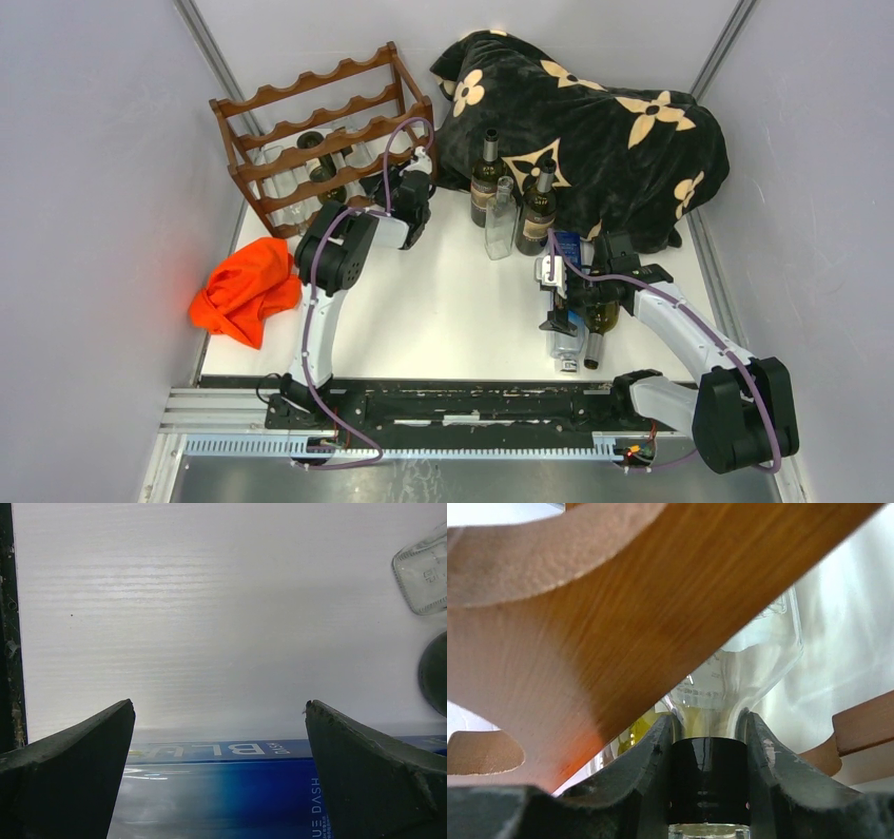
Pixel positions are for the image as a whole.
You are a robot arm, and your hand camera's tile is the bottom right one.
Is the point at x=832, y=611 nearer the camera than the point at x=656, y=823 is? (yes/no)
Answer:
no
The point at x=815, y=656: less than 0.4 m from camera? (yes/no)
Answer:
yes
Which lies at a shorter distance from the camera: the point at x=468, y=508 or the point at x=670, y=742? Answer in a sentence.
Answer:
Between the point at x=670, y=742 and the point at x=468, y=508, the nearer to the camera turns out to be the point at x=670, y=742.
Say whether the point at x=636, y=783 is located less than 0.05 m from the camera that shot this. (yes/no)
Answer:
no
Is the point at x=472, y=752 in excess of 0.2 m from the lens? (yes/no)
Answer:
no
